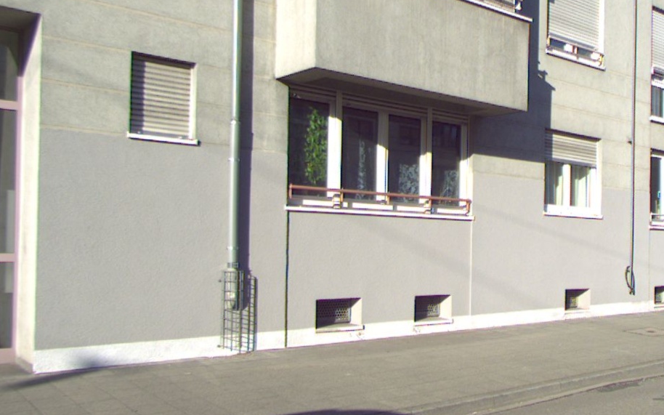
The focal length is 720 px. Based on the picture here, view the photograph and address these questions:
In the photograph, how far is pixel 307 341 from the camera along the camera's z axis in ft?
29.3

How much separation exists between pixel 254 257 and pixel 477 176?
3.80 m

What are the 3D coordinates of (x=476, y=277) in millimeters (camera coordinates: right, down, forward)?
(2168, 1001, 10539)

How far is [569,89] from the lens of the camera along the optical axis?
38.9ft

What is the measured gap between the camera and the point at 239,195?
27.6 feet

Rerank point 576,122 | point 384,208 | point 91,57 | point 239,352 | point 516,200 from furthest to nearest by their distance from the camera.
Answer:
point 576,122 → point 516,200 → point 384,208 → point 239,352 → point 91,57

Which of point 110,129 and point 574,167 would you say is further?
point 574,167

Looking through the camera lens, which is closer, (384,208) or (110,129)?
(110,129)

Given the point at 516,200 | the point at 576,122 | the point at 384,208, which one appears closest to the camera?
the point at 384,208

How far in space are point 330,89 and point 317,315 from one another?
2.79m

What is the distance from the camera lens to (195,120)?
27.1 ft

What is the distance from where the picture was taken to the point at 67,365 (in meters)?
7.41

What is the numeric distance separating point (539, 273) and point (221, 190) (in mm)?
5589

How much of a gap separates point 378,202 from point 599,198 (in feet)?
16.0

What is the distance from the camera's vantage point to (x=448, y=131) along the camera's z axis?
10824mm

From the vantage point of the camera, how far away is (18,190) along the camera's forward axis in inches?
314

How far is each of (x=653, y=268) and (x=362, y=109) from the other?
7.08m

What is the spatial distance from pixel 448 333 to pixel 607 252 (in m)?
4.36

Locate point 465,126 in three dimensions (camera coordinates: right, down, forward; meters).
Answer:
(2.01, -1.16, 10.70)

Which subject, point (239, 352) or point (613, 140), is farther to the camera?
point (613, 140)

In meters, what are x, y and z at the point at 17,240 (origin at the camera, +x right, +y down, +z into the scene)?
(-3.22, 0.35, 7.99)

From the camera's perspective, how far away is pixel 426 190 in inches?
403

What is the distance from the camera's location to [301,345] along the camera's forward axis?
8666 mm
